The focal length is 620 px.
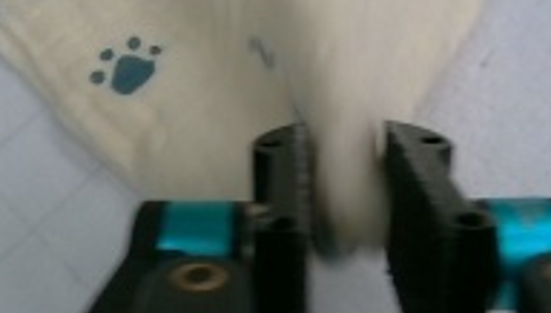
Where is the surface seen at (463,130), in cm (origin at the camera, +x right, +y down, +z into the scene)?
(4.1, -0.6, 13.7)

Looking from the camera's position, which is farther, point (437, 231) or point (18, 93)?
point (18, 93)

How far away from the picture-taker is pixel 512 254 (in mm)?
76

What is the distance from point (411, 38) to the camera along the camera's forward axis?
135 mm

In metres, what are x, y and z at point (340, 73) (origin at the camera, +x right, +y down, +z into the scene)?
(0.011, -0.014, 0.108)

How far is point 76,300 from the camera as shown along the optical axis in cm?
12.4

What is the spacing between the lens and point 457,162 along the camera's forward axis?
13.4cm

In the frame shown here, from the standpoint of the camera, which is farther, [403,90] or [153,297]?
[403,90]

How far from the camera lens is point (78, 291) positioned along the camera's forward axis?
0.124 metres

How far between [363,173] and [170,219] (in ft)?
0.109

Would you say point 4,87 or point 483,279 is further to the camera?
point 4,87

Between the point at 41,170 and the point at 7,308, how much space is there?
0.029 m

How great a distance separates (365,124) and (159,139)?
0.041 metres

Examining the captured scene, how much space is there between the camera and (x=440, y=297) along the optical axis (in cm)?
7.6

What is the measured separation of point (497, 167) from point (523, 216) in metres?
0.057

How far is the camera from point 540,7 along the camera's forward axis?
0.148 meters

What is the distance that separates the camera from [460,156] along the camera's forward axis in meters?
0.135

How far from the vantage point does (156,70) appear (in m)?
0.130

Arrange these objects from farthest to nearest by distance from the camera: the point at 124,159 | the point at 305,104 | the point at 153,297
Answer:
the point at 124,159
the point at 305,104
the point at 153,297

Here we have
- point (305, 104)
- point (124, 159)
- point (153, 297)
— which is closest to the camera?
point (153, 297)

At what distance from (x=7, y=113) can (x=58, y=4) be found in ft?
0.095

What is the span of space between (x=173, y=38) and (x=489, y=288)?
0.285 ft

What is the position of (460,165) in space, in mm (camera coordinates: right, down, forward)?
(40, 2, 134)
